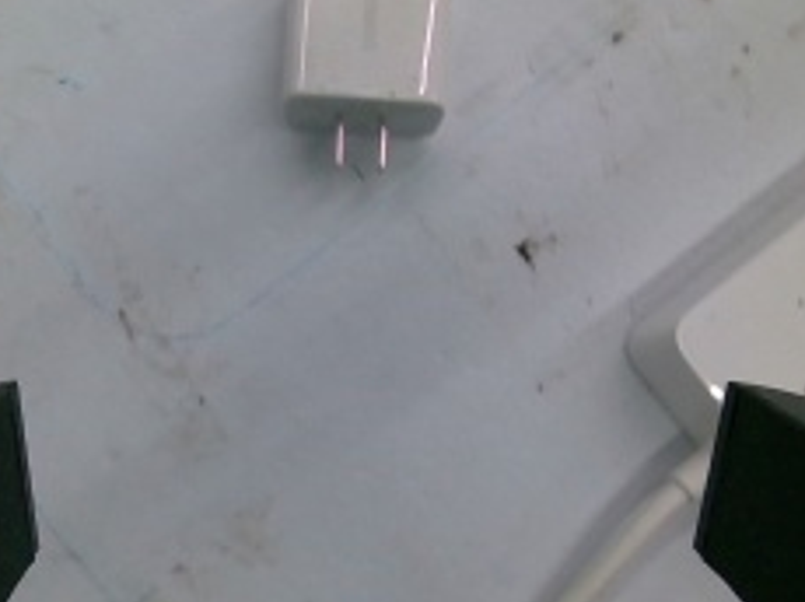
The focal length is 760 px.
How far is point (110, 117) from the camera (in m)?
0.238
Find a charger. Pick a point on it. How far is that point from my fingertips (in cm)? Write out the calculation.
Where the fingertips would meet: at (362, 456), depth ≈ 11.4 cm
Charger: at (362, 82), depth ≈ 21.5 cm
Forward = object depth - fingertip depth = 21.5 - 11.4 = 10.1 cm
Right of the fingertips ≈ 0.9 cm
Down from the fingertips ≈ -9.9 cm
Total distance = sqrt(forward^2 + right^2 + down^2) = sqrt(10.1^2 + 0.9^2 + (-9.9)^2) = 14.2 cm
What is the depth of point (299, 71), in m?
0.215
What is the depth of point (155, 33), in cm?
24.0
